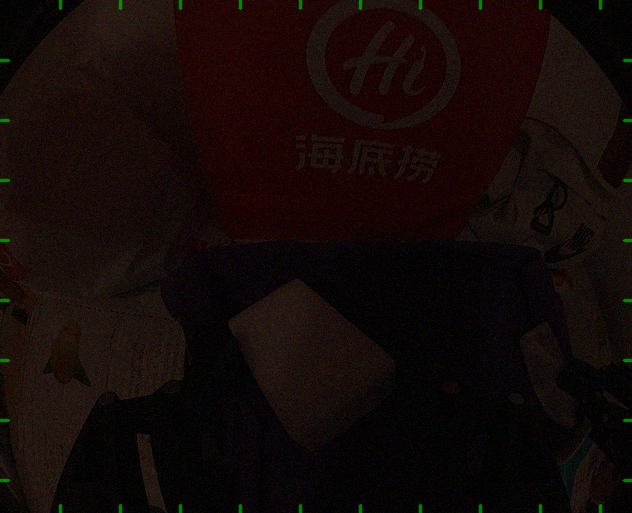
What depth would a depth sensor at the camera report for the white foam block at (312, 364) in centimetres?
Roughly 9.5 centimeters.
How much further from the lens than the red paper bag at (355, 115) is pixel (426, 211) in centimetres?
About 5.9 centimeters.
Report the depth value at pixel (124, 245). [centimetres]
It's about 13.2 centimeters away.
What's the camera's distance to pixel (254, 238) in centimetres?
21.0 centimeters from the camera.
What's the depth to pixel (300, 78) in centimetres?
It's about 10.5 centimeters away.
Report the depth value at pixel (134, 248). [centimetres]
The camera is 14.1 centimeters from pixel (134, 248).
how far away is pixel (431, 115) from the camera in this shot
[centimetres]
11.9 centimeters or so.
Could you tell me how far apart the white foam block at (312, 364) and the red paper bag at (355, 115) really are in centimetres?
My estimate is 13.1 centimeters.
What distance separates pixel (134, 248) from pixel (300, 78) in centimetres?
I get 15.3 centimeters.
